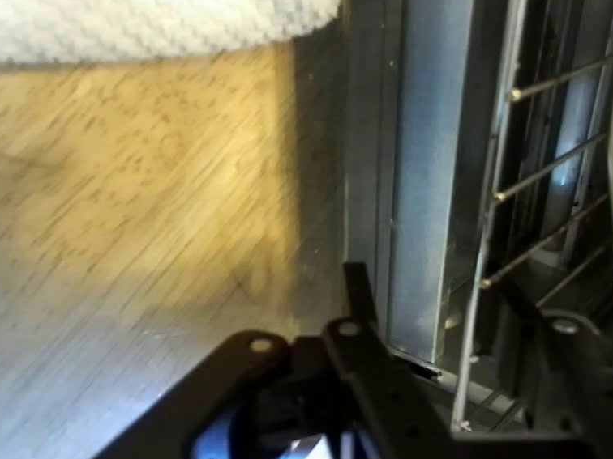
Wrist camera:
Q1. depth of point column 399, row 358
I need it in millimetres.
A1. 249 millimetres

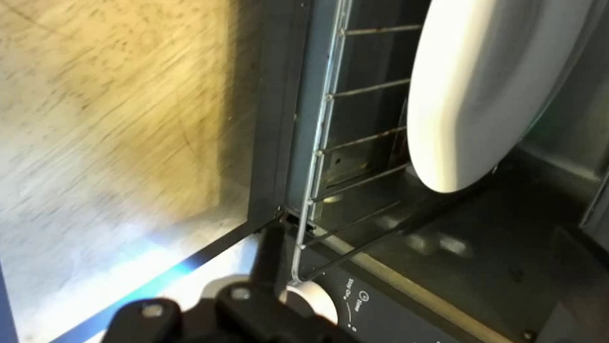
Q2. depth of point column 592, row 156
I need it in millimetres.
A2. 370 millimetres

